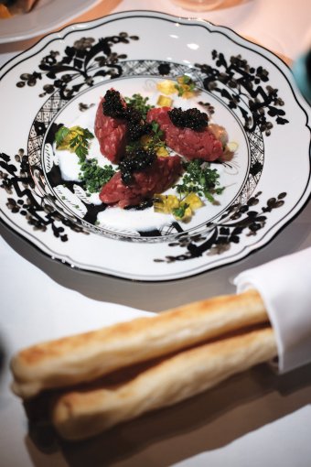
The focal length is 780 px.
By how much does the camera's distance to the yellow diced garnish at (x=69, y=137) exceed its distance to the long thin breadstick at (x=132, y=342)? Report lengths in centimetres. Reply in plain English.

About 18.5 centimetres.

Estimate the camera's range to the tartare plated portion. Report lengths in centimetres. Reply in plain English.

It's 64.2 centimetres away.

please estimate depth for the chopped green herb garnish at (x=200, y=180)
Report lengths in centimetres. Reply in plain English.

64.9 centimetres or so.

